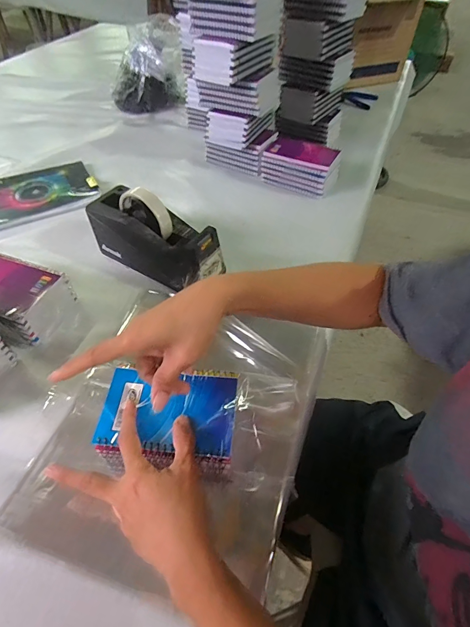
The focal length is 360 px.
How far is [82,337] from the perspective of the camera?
1.589 feet

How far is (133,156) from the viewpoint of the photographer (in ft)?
2.605

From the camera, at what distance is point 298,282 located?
1.135 feet

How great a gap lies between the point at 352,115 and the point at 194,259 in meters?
0.673

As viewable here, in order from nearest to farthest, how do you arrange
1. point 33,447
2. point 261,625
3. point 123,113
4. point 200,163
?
point 261,625, point 33,447, point 200,163, point 123,113

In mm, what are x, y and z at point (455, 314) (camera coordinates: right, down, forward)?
(181, 1, 296)

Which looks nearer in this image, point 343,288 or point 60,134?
point 343,288

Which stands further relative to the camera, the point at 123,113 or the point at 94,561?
the point at 123,113

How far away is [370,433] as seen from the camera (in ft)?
1.675

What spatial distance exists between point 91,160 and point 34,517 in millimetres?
691

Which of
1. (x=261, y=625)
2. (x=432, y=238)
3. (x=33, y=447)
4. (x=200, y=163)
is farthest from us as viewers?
(x=432, y=238)

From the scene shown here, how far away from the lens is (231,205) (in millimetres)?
666

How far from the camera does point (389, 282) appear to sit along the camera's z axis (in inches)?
13.63

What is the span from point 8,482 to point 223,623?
257mm

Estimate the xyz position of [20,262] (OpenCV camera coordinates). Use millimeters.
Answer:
(-297, -70, 493)

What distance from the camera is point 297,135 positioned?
0.800 m

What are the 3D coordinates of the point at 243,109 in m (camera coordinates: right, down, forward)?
(0.015, -0.365, 0.643)

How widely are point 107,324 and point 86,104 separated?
0.775m

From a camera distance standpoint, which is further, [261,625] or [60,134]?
[60,134]

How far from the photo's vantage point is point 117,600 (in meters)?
0.300

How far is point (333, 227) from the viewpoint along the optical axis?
69.2 cm

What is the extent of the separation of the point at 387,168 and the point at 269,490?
2390 mm

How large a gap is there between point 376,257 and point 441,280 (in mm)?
1459
